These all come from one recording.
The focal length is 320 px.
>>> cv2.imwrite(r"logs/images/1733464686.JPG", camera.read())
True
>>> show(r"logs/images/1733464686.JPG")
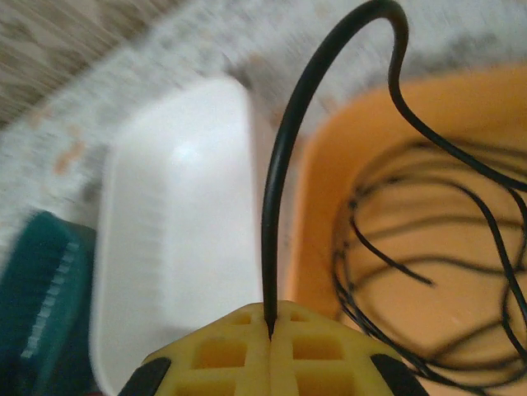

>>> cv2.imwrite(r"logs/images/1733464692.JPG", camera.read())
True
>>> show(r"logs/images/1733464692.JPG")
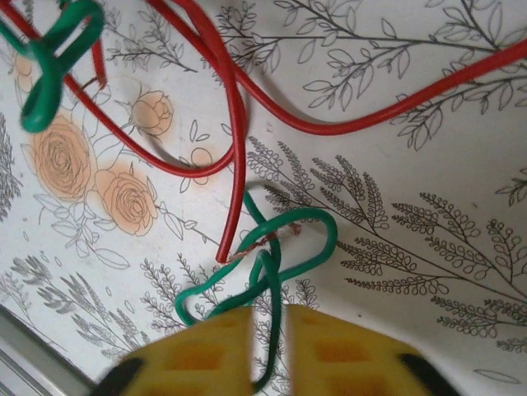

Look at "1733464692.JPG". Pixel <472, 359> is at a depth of 3.7 inches.
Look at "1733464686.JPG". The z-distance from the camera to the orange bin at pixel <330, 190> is 8.3 inches.
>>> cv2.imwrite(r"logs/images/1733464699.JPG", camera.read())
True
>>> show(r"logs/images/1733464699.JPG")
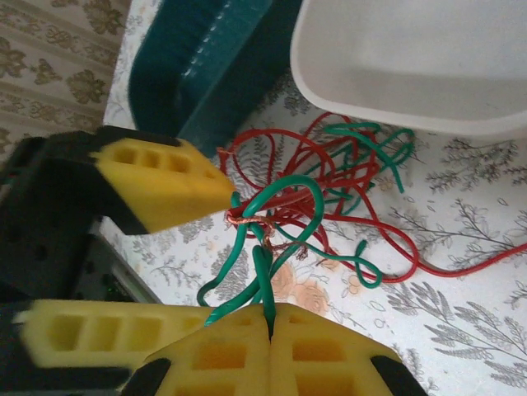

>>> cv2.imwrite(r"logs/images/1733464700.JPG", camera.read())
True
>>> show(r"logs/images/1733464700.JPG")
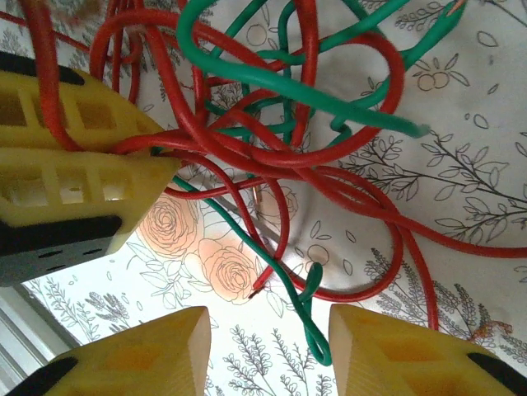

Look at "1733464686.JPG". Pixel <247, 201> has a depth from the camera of 11.3 inches.
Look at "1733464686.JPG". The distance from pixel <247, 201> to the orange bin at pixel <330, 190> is 3.8 inches.
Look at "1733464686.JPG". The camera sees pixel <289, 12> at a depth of 12.7 inches.
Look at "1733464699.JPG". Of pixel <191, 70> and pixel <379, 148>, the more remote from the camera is pixel <191, 70>.
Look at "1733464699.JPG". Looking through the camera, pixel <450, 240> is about 7.7 inches away.
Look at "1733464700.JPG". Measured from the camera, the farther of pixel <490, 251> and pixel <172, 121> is pixel <172, 121>.
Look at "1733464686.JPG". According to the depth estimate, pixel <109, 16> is 17.9 inches from the camera.
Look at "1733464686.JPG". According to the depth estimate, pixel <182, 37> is 16.1 inches from the camera.
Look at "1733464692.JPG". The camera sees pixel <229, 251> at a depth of 4.3 inches.
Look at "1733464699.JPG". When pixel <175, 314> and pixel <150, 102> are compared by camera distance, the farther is pixel <150, 102>.
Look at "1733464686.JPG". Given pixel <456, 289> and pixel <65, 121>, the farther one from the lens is pixel <65, 121>.
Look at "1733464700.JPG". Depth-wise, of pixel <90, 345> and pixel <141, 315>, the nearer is pixel <90, 345>.
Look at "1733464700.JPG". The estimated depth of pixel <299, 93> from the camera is 2.4 inches.
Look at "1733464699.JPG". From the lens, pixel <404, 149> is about 8.6 inches away.
